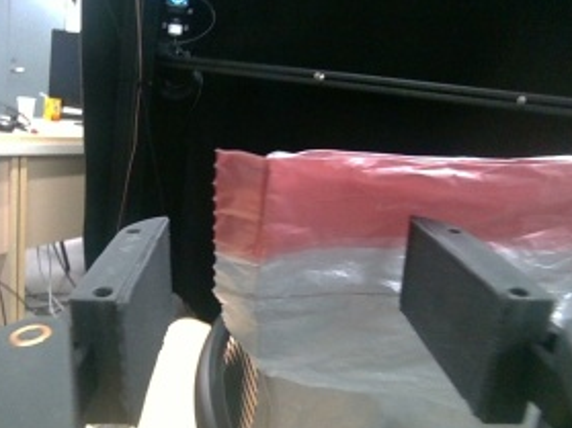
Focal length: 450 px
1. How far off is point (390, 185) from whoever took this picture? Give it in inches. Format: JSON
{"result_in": 5.5}
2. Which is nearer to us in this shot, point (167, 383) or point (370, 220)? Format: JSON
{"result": "point (370, 220)"}
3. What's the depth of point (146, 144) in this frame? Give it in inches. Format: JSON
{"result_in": 56.3}
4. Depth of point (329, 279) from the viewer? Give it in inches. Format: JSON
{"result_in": 5.9}
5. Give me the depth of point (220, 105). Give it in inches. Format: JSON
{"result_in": 56.6}
